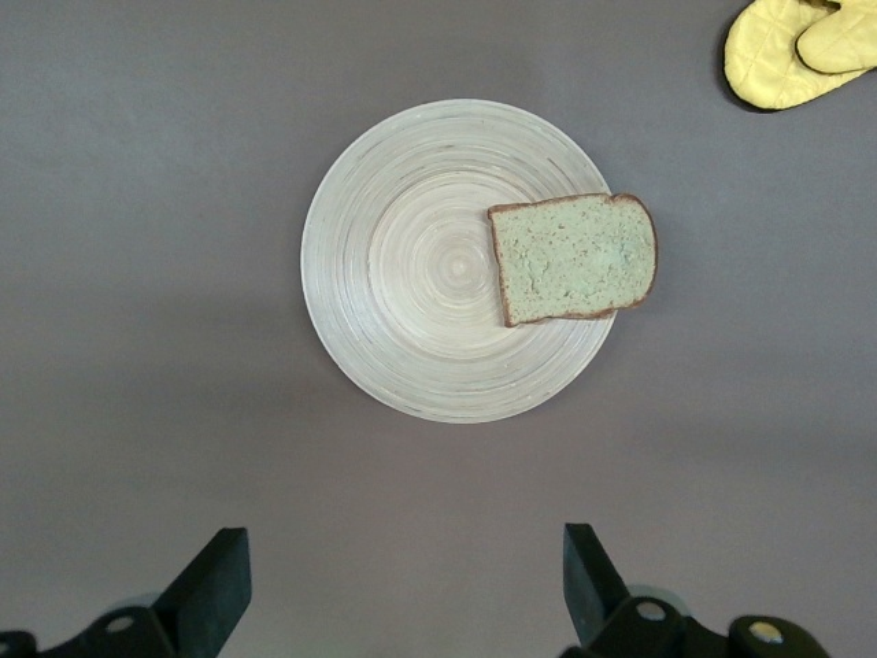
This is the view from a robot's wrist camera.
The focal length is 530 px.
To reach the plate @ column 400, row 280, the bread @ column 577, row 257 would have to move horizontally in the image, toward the left.
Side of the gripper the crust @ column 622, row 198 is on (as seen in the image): right
